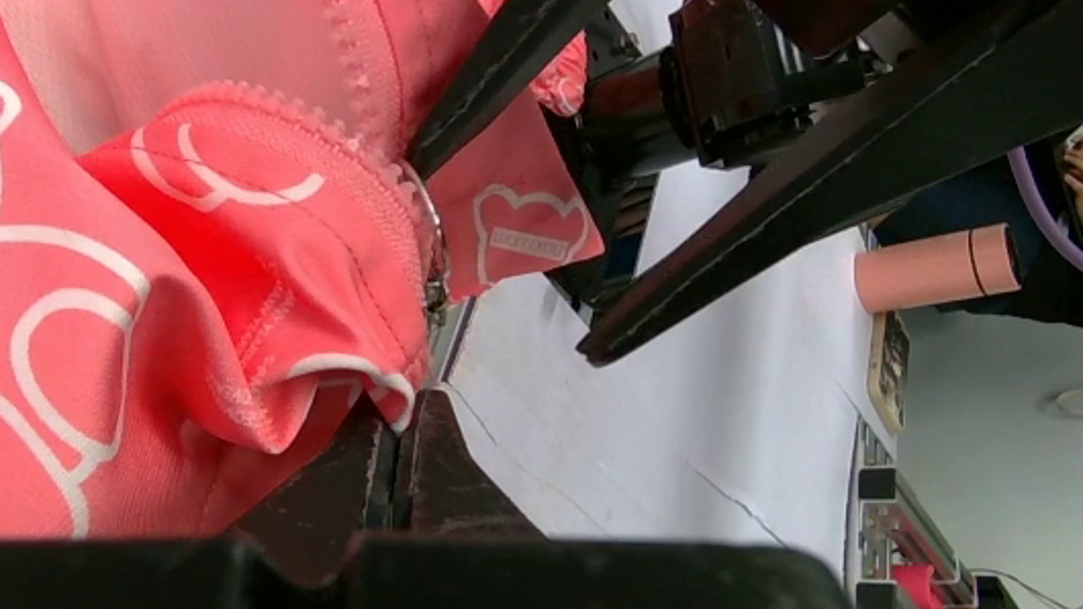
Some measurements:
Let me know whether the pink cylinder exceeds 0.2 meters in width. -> nope
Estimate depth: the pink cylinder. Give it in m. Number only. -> 0.778
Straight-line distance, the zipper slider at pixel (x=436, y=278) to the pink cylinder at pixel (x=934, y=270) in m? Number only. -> 0.800
